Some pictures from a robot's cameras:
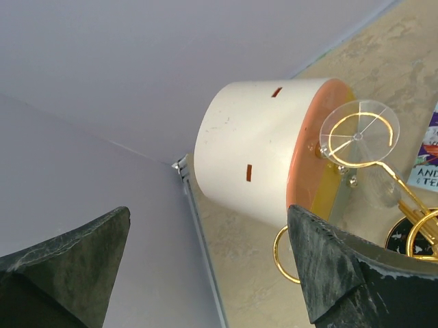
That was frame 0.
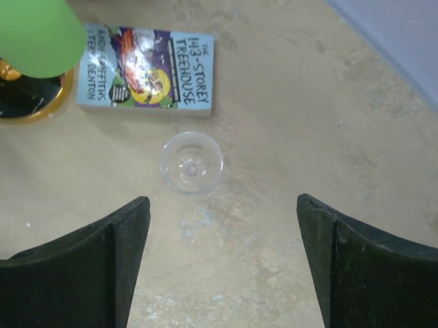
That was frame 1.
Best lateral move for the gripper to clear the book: right.
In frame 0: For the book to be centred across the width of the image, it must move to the left.
